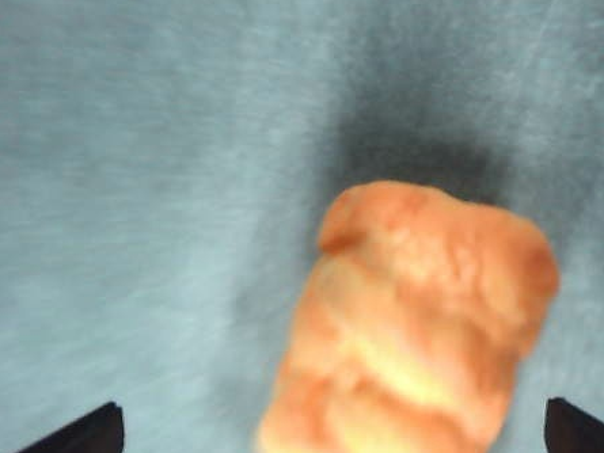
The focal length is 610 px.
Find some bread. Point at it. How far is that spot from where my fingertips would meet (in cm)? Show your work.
Where the fingertips would meet: at (338, 420), depth ~ 12.3 cm
Bread: at (429, 289), depth ~ 12.4 cm
Ahead = object depth - fingertip depth = 12.4 - 12.3 = 0.1 cm
Right of the fingertips ~ 1.8 cm
Down from the fingertips ~ -2.6 cm
Distance = sqrt(ahead**2 + right**2 + down**2) = sqrt(0.1**2 + 1.8**2 + (-2.6)**2) = 3.2 cm
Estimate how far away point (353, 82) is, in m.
0.168
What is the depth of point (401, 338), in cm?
12.1
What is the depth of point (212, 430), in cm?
19.0
